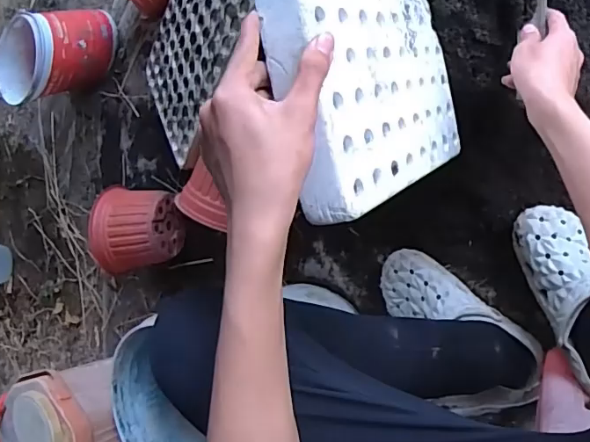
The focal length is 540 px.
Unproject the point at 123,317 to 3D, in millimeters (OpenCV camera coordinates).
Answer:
(-406, 194, 1194)

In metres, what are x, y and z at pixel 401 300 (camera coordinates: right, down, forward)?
(0.158, 0.118, 0.786)

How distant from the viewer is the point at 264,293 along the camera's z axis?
0.358m

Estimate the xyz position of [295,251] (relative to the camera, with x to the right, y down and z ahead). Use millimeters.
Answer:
(2, 53, 948)

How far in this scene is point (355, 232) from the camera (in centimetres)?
87.3

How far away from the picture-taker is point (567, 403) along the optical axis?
556mm

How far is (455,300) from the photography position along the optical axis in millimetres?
725

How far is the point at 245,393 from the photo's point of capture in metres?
0.350

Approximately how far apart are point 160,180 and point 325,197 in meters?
0.755

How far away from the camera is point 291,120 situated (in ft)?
1.182

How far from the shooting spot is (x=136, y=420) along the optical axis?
753 mm

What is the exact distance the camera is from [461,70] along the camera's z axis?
1.960 feet

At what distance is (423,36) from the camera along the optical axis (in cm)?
55.5
